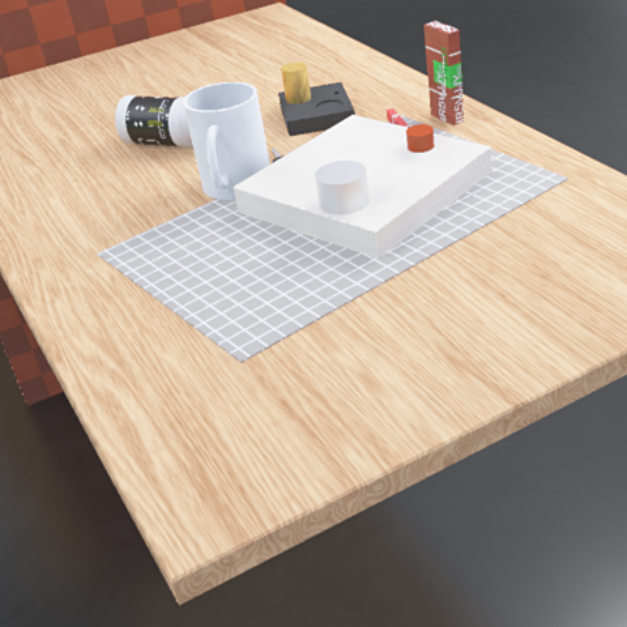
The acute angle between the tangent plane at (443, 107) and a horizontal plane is 90°.
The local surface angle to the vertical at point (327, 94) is 88°.
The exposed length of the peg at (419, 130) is 0.8in.
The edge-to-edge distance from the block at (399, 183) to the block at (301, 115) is 1.8in.
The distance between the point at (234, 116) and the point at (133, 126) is 9.0in.
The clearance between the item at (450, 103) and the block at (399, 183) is 3.5in.
